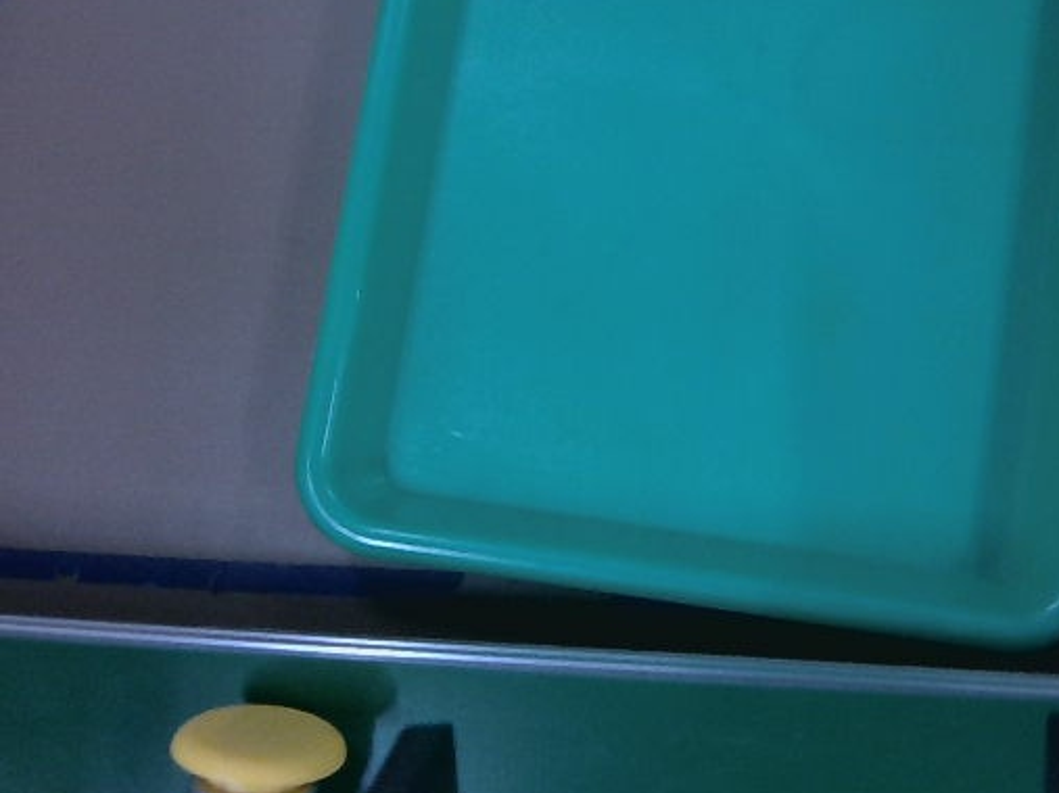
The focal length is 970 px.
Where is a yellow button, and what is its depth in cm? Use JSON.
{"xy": [253, 750], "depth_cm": 24.6}
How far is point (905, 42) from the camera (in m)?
0.338
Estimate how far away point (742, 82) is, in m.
0.337
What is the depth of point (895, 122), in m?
0.335
